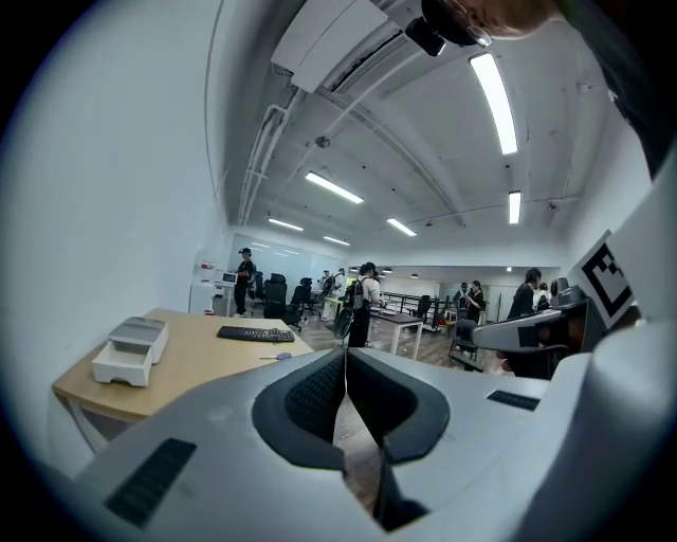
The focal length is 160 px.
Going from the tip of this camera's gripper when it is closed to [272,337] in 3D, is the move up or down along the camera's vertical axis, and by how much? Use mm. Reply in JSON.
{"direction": "down", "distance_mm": 329}

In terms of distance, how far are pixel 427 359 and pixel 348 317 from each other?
5.666 ft

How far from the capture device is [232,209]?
4061 mm

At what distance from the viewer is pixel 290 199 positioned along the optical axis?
15.144 feet

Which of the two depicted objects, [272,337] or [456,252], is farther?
[456,252]

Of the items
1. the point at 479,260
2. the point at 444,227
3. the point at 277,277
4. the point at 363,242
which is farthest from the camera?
the point at 363,242

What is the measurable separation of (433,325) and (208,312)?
5339mm

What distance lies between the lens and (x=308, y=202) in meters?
4.720

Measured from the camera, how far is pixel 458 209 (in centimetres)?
331.7

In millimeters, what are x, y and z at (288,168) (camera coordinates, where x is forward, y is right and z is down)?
(3156, -1185, -2292)

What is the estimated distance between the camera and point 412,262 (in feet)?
16.306

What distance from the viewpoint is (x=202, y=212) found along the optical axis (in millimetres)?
1512

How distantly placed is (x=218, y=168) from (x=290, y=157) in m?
1.674

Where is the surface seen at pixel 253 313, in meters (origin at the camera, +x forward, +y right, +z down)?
(3.539, -2.132, 1.069)

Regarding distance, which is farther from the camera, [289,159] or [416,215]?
[416,215]

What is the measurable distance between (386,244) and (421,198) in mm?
2167

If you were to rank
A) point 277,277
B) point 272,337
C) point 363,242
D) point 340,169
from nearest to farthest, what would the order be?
point 272,337 < point 277,277 < point 340,169 < point 363,242

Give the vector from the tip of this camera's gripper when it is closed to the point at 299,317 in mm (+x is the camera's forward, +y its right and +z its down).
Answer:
(2637, -740, 788)

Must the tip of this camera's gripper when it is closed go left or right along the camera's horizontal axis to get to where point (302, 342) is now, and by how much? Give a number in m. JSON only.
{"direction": "left", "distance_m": 0.235}

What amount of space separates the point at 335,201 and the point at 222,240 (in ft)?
11.173

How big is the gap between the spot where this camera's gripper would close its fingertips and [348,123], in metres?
2.801

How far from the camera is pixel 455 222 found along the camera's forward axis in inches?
160.55

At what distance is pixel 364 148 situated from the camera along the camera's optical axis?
240.0 cm

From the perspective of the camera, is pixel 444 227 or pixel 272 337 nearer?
pixel 272 337

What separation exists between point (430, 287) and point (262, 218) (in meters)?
5.875

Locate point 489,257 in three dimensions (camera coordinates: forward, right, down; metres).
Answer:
(3.574, 4.231, -0.354)

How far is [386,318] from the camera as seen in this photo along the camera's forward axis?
2099mm
